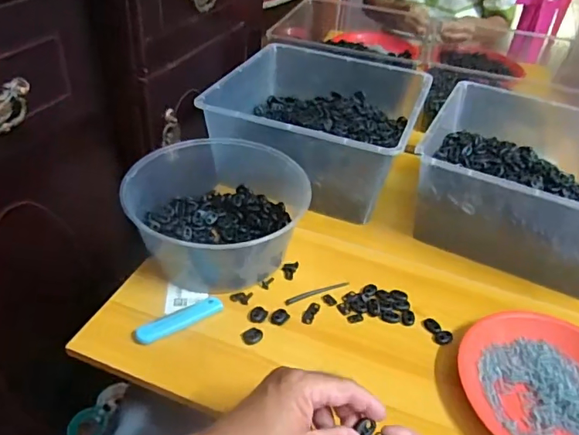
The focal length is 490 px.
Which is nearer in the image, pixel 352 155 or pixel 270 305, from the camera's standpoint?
pixel 270 305

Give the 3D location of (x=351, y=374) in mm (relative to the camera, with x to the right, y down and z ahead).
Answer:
(67, 170, 533)

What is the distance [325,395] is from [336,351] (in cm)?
17.7

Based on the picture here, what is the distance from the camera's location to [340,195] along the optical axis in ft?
2.388

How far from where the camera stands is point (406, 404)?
0.510m

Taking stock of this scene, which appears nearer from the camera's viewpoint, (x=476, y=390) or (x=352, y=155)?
(x=476, y=390)

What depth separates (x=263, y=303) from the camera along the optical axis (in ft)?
1.930

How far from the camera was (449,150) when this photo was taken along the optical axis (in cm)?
74.5

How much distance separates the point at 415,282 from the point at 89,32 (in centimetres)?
51.7

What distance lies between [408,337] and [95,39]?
0.526m

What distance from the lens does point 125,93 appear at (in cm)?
66.9

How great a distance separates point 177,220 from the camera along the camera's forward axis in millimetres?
669

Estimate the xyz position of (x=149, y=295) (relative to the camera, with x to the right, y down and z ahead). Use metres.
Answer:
(-0.169, 0.094, 0.592)

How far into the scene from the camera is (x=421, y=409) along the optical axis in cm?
50.4

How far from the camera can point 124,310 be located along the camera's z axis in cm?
57.2

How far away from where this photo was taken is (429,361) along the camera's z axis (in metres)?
0.543

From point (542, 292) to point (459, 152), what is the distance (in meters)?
0.230

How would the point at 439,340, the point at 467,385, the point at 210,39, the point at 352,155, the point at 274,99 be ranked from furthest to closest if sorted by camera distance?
the point at 274,99, the point at 210,39, the point at 352,155, the point at 439,340, the point at 467,385

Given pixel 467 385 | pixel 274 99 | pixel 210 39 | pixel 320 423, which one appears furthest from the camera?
pixel 274 99

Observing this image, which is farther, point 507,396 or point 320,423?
point 507,396

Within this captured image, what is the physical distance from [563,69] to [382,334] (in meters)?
0.962

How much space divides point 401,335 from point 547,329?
16.5 centimetres

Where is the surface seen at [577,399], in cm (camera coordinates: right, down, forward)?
(29.2, 18.4, 50.1)
